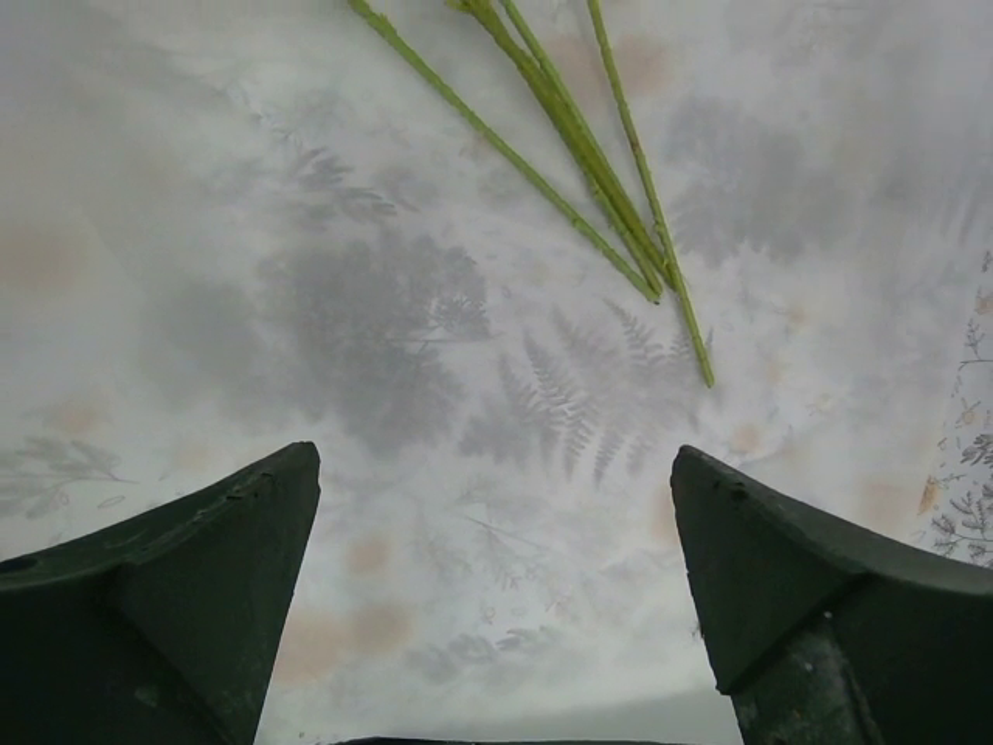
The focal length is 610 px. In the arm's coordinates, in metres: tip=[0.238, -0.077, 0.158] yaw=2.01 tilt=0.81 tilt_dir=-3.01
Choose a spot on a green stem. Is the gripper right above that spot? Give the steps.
Green stem: pixel (560, 205)
Spot straight below the gripper: (400, 388)
Offset right in the image ≈ 0.078 m
Offset up in the image ≈ 0.088 m
Image right, in the arm's axes = (cos(yaw), sin(yaw)) = (cos(2.01), sin(2.01)) = (-0.425, 0.905)
Image up, in the arm's axes = (-sin(yaw), cos(yaw)) = (-0.905, -0.425)
Move = offset right * image right + offset up * image up = 0.078 * (-0.425, 0.905) + 0.088 * (-0.905, -0.425) = (-0.113, 0.033) m
New position = tip + move = (0.238, -0.077) + (-0.113, 0.033) = (0.125, -0.044) m
Length of the move = sqrt((-0.113)^2 + 0.033^2) = 0.118 m
Lined up (within 0.02 m)? 0.118 >= 0.02, so no
